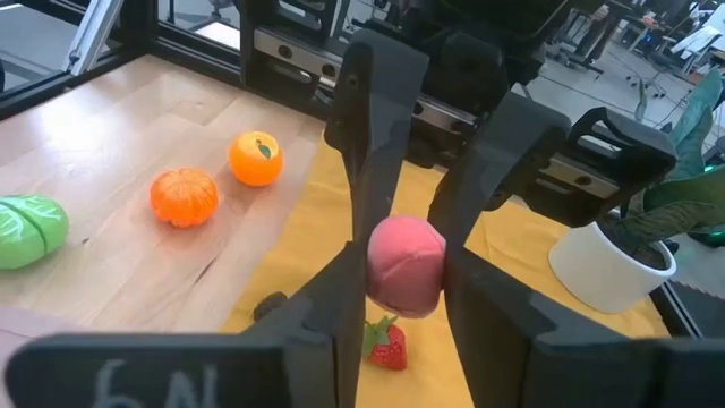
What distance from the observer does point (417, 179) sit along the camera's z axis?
47.7 cm

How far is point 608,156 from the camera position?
0.512ft

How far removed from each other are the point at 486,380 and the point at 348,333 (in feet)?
0.099

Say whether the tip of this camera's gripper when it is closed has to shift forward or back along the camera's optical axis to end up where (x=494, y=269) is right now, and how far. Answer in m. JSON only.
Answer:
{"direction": "back", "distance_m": 0.024}

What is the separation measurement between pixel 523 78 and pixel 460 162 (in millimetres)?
49

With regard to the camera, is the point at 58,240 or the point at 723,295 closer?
the point at 58,240

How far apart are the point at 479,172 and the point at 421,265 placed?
2.01 inches

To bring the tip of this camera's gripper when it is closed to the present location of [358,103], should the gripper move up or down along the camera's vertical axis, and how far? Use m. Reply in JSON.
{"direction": "up", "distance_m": 0.058}

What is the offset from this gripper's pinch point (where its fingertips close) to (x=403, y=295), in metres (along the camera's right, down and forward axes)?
(0.002, 0.007, -0.006)

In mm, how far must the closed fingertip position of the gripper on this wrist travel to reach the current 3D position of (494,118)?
74

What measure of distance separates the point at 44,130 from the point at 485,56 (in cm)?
38.8

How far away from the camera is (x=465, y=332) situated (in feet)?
0.282

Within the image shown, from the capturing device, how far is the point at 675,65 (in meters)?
4.122

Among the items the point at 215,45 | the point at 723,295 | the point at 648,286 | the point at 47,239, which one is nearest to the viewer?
the point at 47,239

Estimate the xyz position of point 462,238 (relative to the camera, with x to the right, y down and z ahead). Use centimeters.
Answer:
(3.5, 1.2, 12.7)

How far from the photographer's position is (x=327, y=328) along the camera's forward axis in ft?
0.208

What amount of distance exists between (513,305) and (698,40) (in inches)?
220.86

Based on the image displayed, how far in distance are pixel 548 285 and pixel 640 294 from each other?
0.295 feet

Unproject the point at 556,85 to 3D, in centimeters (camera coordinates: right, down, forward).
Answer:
(189.4, -113.8, 353.4)

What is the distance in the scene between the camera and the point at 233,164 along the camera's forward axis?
351 mm

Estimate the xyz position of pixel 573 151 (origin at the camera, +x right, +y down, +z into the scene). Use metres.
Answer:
(0.092, -0.023, 0.158)

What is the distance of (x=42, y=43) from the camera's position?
1.408 feet

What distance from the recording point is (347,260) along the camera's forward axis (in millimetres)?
93

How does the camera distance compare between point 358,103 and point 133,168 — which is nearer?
point 358,103

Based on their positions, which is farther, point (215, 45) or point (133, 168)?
point (215, 45)

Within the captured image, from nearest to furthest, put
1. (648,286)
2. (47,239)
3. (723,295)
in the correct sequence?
(47,239) → (648,286) → (723,295)

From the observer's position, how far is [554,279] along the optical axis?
0.418m
